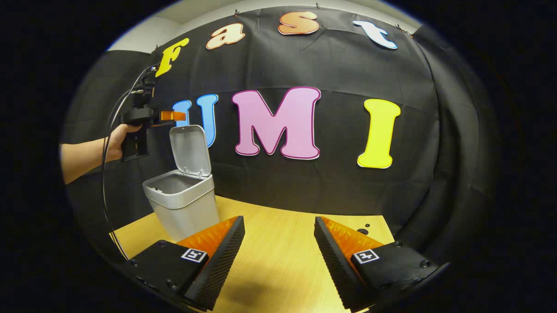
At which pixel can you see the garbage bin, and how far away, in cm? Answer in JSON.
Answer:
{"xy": [180, 207], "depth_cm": 32.5}

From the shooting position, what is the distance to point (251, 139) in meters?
0.611

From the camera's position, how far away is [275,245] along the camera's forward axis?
1.559 feet

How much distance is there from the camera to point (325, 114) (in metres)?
0.516

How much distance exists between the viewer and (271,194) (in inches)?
27.53

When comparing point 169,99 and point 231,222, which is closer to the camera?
point 231,222

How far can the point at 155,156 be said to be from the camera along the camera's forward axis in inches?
28.28

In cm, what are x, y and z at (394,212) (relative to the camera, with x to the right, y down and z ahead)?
(63.7, 34.1, 56.5)

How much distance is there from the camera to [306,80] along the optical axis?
0.495 m

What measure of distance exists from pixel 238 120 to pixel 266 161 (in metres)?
0.238

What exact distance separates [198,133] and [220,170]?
0.341 m

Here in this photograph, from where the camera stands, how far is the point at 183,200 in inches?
13.17

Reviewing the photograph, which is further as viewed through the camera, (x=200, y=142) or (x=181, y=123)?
(x=181, y=123)

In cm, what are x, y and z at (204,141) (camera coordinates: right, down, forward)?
(-24.1, -5.5, 43.4)

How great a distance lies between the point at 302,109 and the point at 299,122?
0.204 ft

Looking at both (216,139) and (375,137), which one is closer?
(375,137)

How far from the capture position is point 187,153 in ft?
1.540

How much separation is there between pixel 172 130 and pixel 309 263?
0.742 meters

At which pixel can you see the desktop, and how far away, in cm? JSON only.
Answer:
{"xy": [278, 249], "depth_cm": 45.5}
